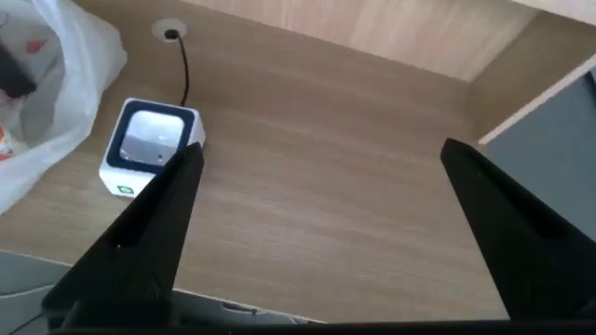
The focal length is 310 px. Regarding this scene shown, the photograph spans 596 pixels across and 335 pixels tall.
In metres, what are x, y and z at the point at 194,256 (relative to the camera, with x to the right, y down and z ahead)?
(-0.129, 0.111, 0.373)

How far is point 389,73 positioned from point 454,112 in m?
0.14

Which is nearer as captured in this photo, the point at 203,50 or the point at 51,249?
the point at 51,249

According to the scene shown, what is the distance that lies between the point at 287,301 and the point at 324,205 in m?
0.14

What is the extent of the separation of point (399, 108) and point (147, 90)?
1.381 ft

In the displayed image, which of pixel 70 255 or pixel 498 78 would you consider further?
pixel 498 78

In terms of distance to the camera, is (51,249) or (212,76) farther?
(212,76)

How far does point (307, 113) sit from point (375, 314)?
31.0 centimetres

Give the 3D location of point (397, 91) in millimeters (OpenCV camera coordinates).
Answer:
(180, -138, 559)

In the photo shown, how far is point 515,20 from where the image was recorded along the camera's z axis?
491mm

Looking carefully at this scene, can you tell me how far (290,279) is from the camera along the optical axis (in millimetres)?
382

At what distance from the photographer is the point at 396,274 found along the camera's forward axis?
410 millimetres

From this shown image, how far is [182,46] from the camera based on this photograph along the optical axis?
512mm

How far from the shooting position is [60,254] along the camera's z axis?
347 mm

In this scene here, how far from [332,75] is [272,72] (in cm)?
10.9

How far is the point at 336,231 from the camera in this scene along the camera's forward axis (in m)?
0.42

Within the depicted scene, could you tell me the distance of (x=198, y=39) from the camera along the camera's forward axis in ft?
1.73

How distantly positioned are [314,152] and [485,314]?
325mm

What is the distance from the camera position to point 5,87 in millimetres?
401

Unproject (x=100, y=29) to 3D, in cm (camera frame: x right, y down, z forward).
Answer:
(-27.6, -19.1, 41.5)

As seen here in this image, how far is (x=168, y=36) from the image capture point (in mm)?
521
